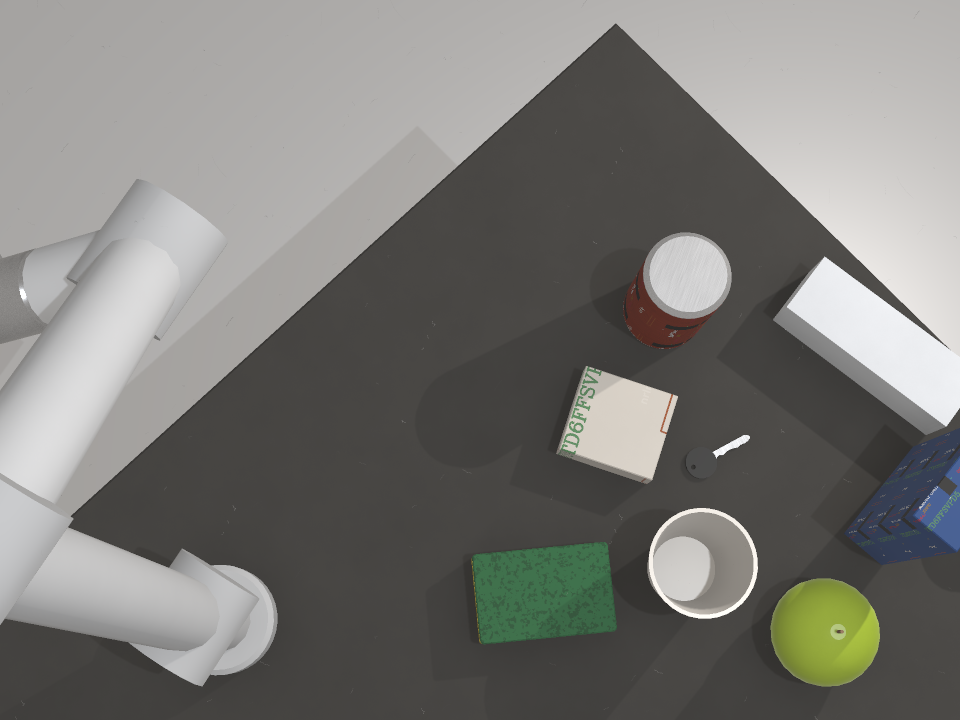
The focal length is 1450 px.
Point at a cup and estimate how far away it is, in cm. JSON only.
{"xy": [702, 563], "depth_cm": 114.8}
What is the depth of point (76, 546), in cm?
67.7
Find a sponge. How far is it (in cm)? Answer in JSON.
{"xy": [543, 593], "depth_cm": 111.8}
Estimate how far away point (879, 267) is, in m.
2.065
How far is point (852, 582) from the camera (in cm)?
115.4
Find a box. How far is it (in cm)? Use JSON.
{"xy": [915, 506], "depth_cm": 100.8}
